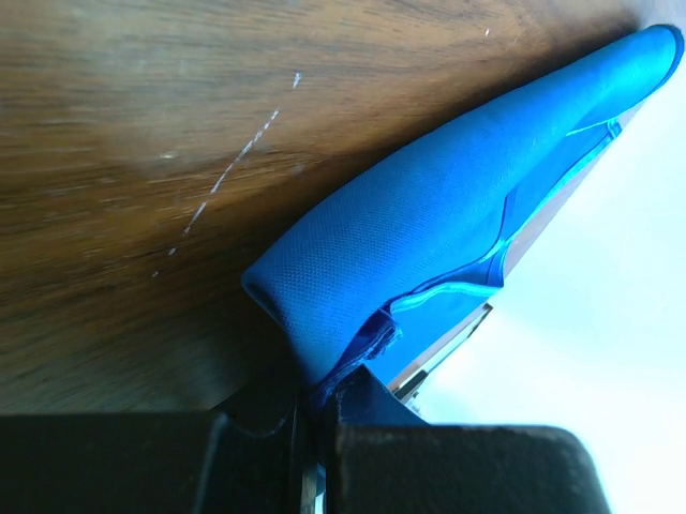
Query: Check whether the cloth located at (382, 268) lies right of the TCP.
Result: Yep
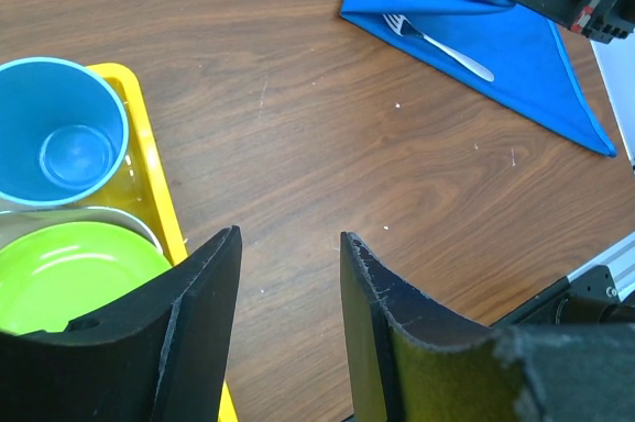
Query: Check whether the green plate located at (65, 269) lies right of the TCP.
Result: Nope
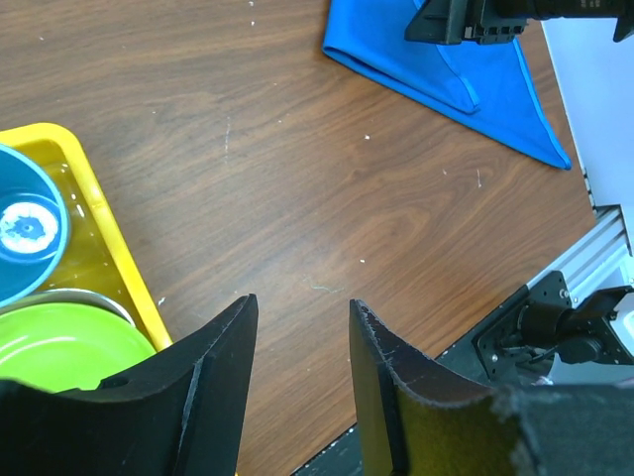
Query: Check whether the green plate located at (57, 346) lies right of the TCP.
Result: Nope
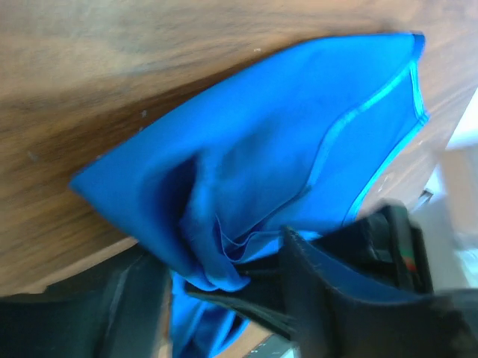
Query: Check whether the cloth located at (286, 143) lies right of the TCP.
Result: Yep
